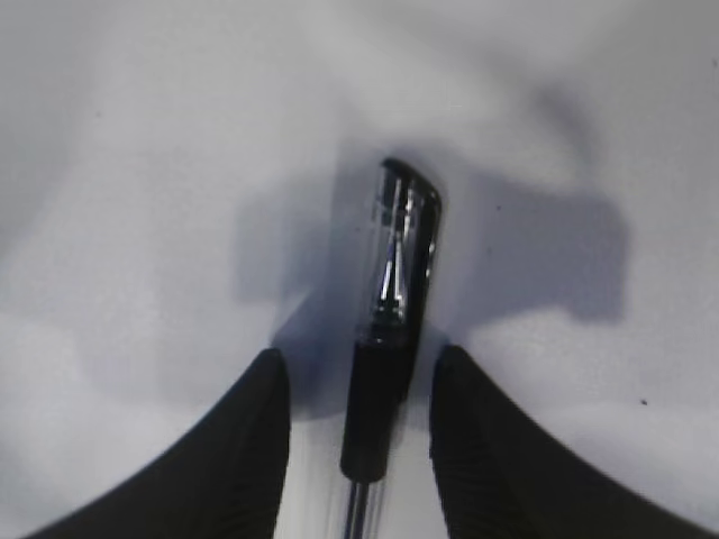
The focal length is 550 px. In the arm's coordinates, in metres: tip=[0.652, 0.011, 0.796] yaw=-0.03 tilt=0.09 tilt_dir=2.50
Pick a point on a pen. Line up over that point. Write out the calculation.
Pen: at (393, 304)
Going straight down, the gripper lands at: (356, 363)
Error right in the picture ≈ 0.007 m
Error up in the picture ≈ 0.017 m
Picture right, in the arm's axes = (cos(yaw), sin(yaw)) = (cos(-0.03), sin(-0.03)) = (1.000, -0.030)
Picture up, in the arm's axes = (-sin(yaw), cos(yaw)) = (0.030, 1.000)
Move = error right * picture right + error up * picture up = 0.007 * (1.000, -0.030) + 0.017 * (0.030, 1.000) = (0.008, 0.017) m
New position = tip + move = (0.652, 0.011) + (0.008, 0.017) = (0.660, 0.028) m
Distance to move = sqrt(0.008^2 + 0.017^2) = 0.019 m
Lined up to begin with (within 0.02 m)? 0.019 < 0.02, so yes
